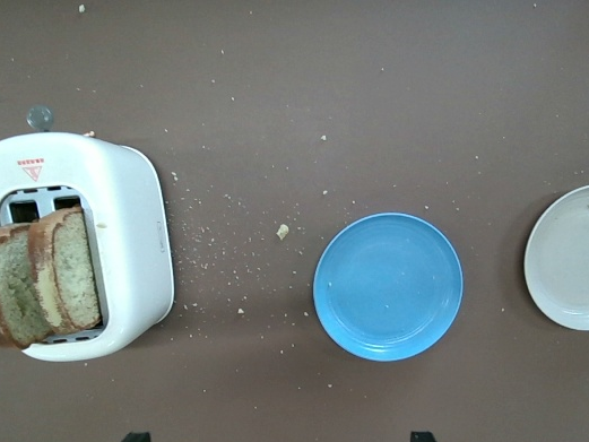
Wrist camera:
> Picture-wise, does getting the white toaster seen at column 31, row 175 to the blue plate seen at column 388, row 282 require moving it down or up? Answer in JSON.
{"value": "down"}
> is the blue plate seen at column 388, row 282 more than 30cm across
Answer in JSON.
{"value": false}
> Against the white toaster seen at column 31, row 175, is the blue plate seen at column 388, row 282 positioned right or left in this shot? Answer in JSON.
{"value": "right"}
